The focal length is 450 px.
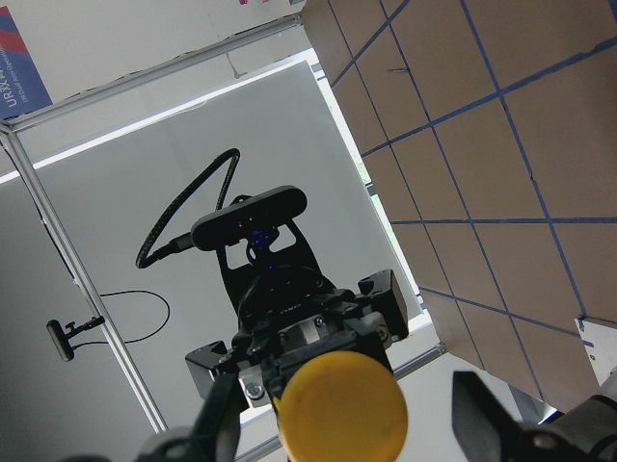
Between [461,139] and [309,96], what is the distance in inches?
65.09

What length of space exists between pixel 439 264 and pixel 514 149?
0.549 meters

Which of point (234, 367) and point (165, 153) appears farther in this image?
point (165, 153)

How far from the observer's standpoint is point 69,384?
7.270 feet

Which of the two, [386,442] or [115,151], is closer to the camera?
[386,442]

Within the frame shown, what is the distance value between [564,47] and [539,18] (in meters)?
0.056

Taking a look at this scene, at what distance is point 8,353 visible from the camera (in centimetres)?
216.4

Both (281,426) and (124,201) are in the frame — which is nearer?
(281,426)

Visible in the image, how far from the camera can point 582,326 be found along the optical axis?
2.684 ft

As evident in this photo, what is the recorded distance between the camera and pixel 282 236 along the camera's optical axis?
354mm

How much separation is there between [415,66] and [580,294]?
0.553 meters

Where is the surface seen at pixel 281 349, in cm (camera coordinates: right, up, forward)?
(-1.5, -6.4, 23.9)

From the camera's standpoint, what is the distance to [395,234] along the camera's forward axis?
1.483m

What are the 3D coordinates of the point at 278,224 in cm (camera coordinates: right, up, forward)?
(-2.3, 0.5, 32.3)

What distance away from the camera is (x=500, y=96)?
75.8cm

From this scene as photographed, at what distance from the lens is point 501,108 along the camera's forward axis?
30.27 inches

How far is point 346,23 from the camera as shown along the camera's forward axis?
1141 mm

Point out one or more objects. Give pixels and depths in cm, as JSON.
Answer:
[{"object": "yellow cap", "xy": [342, 405], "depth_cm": 12.8}]
